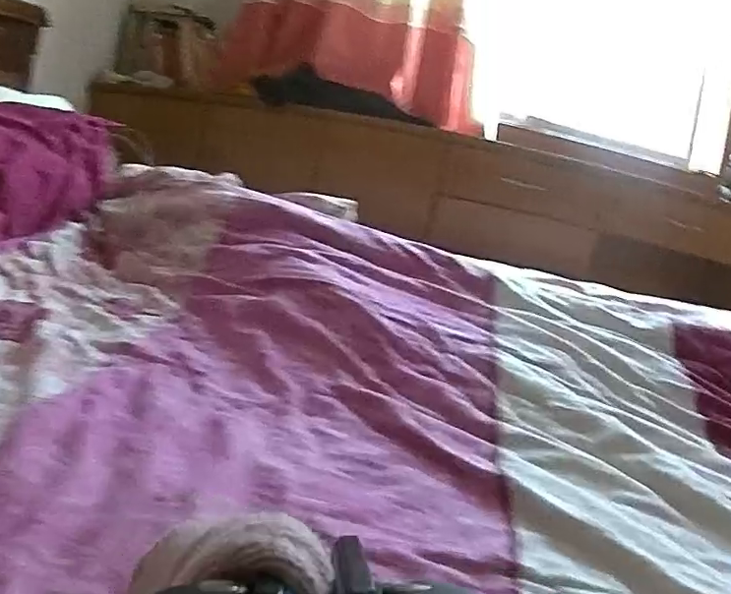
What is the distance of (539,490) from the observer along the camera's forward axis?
0.626 metres

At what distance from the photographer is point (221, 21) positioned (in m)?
2.552

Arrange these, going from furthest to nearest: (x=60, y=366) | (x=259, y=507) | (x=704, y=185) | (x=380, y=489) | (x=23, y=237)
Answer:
(x=704, y=185), (x=23, y=237), (x=60, y=366), (x=380, y=489), (x=259, y=507)

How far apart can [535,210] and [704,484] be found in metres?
1.727

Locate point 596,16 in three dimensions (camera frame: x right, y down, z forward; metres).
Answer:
(0.932, -1.136, 2.686)

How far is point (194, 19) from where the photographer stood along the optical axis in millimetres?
2481

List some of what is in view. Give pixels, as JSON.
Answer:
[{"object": "sweater", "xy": [238, 557]}]

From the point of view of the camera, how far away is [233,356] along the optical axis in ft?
2.699

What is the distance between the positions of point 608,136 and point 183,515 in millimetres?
2679

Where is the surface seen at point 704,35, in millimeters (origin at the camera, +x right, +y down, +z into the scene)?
(1401, -1097, 2654)

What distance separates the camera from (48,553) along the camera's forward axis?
16.25 inches

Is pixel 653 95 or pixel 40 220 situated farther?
pixel 653 95

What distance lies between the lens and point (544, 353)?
36.17 inches

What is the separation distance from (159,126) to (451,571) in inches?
83.11

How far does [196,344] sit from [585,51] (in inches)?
94.79

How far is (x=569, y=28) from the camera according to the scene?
270.7cm

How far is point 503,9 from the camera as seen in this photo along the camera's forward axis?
2.530 m
